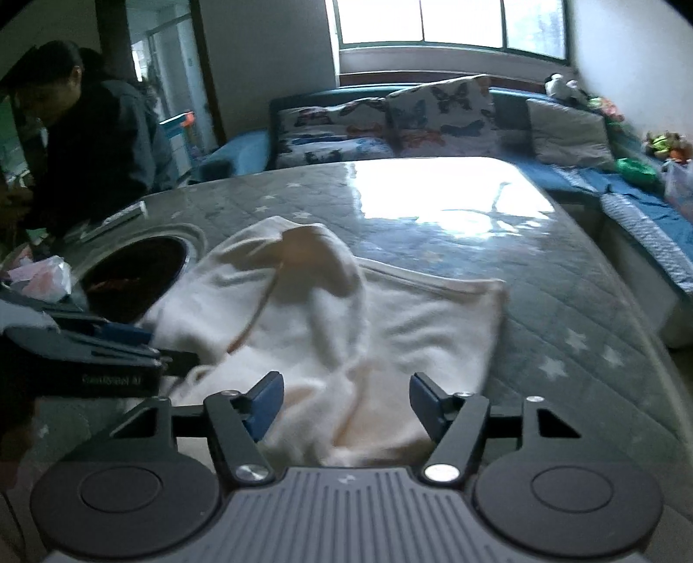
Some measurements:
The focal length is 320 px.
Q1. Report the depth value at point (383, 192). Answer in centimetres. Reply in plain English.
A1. About 43.8 cm from the camera.

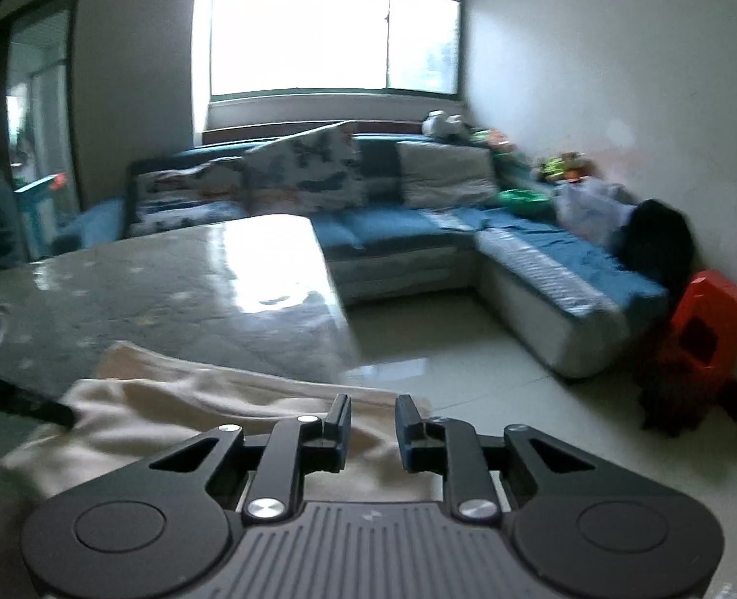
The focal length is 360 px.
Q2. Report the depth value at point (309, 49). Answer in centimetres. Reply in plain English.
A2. About 216.3 cm from the camera.

